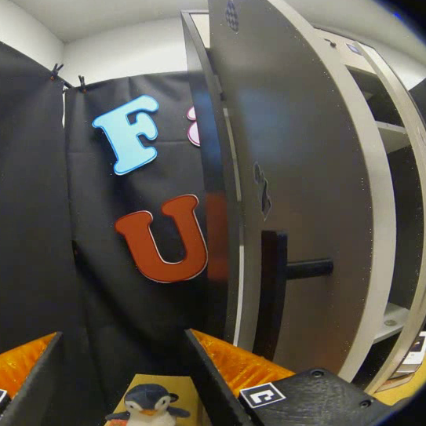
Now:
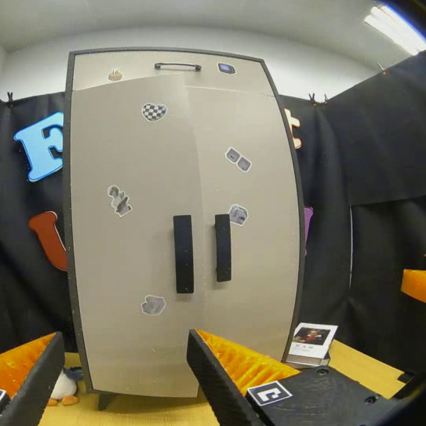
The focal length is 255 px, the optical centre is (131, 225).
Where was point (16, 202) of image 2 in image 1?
[99, 200]
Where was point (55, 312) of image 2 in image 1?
[147, 333]
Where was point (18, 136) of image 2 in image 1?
[97, 123]
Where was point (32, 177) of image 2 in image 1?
[119, 170]
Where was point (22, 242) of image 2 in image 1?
[107, 248]
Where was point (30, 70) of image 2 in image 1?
[97, 57]
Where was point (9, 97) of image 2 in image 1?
[80, 81]
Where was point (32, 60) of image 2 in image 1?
[96, 49]
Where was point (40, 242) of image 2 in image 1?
[129, 248]
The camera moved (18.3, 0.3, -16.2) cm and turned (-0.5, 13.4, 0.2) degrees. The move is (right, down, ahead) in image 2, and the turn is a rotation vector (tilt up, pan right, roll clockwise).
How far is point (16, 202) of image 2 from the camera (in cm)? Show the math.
Same point in image 1: (99, 200)
Lens distortion: too large to triangulate
Depth by eye ≈ 107.2 cm
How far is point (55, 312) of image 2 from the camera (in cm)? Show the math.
Same point in image 1: (147, 333)
Lens distortion: too large to triangulate
Depth by eye ≈ 111.3 cm
